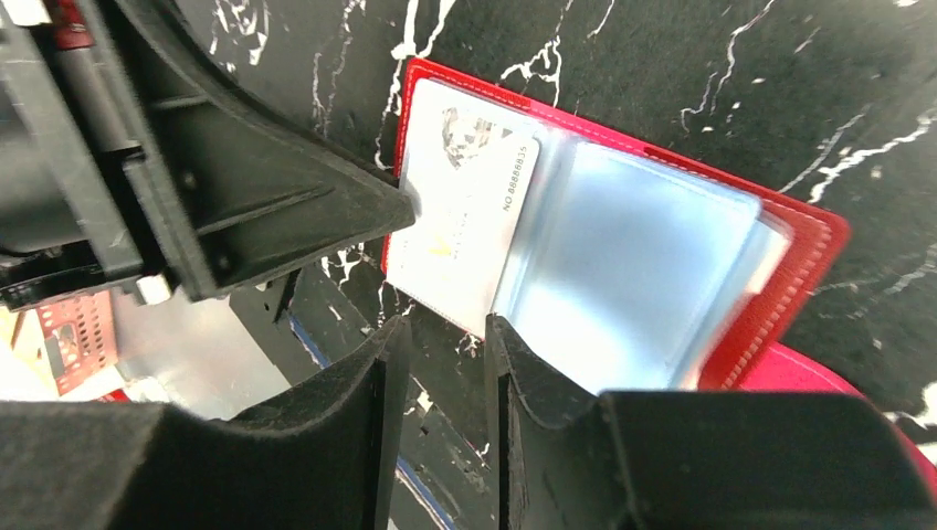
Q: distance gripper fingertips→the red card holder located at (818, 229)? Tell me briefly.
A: Roughly 0.108 metres.
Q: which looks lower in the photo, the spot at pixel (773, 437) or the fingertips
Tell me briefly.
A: The spot at pixel (773, 437) is lower in the photo.
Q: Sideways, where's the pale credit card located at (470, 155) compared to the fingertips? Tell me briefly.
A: Probably 0.009 metres right.
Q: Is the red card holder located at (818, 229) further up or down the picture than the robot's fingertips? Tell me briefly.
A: In the picture, the red card holder located at (818, 229) appears further up.
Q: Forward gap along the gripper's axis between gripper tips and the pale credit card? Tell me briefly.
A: About 0.064 metres, forward only.
